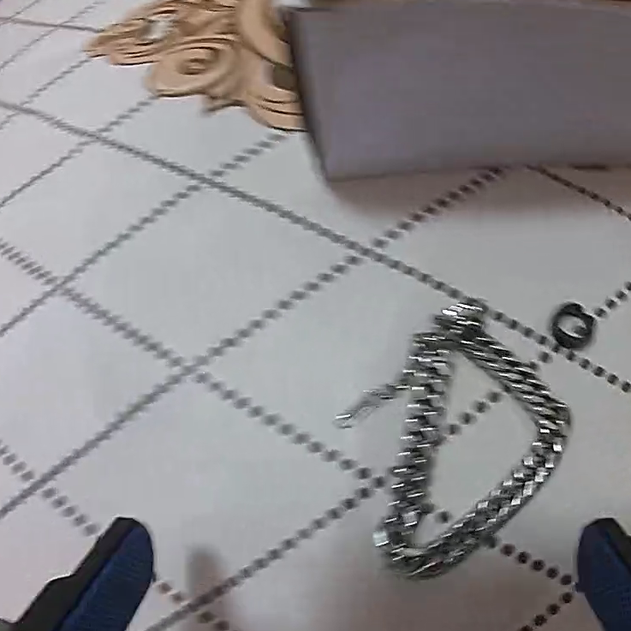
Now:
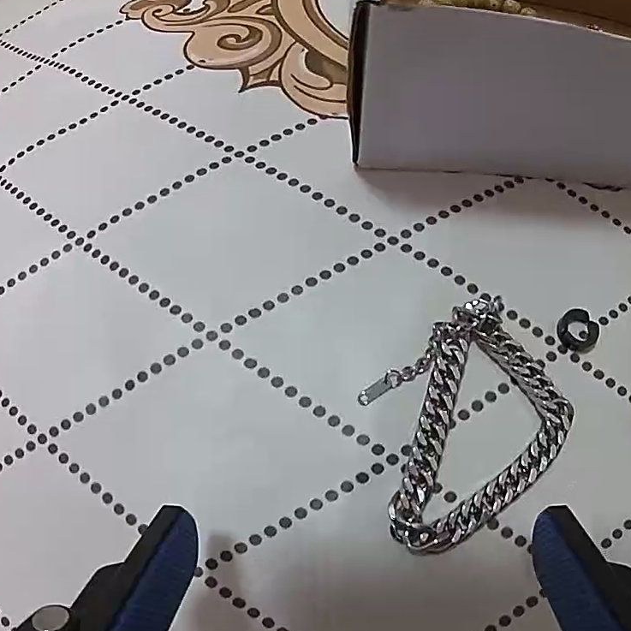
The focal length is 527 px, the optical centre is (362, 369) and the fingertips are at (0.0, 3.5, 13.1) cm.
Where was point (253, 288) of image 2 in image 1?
[227, 317]
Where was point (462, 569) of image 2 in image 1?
[462, 592]
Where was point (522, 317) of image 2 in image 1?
[510, 319]
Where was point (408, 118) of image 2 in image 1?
[367, 123]
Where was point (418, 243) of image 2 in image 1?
[393, 252]
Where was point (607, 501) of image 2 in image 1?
[619, 507]
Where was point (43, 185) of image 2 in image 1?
[21, 234]
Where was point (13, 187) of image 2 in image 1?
out of view
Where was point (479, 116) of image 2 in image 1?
[441, 109]
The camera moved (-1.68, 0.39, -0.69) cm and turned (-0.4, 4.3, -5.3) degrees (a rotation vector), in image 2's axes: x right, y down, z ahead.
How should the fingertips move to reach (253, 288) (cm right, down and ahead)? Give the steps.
Match in image 1: (227, 317)
Lens distortion: small
Without the rotation = (227, 317) rotated by (0.4, -4.3, 5.3) degrees = (190, 298)
Parallax in x = 190 - 253 = -63 px
Pixels from centre = 190 - 362 = -172 px
Depth = (focal length * move right - pixels from centre * move ahead) / parallax = (527 * (-1.68) - (-172) * (-0.69)) / (-63) = (-885.36 - 118.68) / (-63) = -1004.04 / (-63) = 15.9 cm
Right of the camera = (x - centre x) * depth / focal length = (253 - 362) * 15.9 / 527 = -3.3 cm
Down from the camera = (y - centre y) * depth / focal length = (288 - 369) * 15.9 / 527 = -2.4 cm
From the fingertips = (right, down, depth) - fingertips = (-3.3, -2.4, 15.9) - (0.0, 3.5, 13.1) = (-3.3, -5.9, 2.8) cm
Between the fingers? no
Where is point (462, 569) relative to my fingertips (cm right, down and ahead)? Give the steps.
Match in image 1: (462, 592)
Lens distortion: noticeable, but triangulation still works here
Without the rotation = (462, 592) rotated by (0.4, -4.3, 5.3) degrees = (401, 592)
Parallax in x = 401 - 462 = -61 px
Pixels from centre = 401 - 362 = 39 px
Depth = (focal length * move right - pixels from centre * move ahead) / parallax = (527 * (-1.68) - 39 * (-0.69)) / (-61) = (-885.36 - (-26.91)) / (-61) = -858.45 / (-61) = 14.1 cm
Right of the camera ≈ 2.9 cm
Down from the camera ≈ 5.7 cm
From the fingertips = (right, down, depth) - fingertips = (2.9, 5.7, 14.1) - (0.0, 3.5, 13.1) = (2.9, 2.2, 1.0) cm
Between the fingers? no
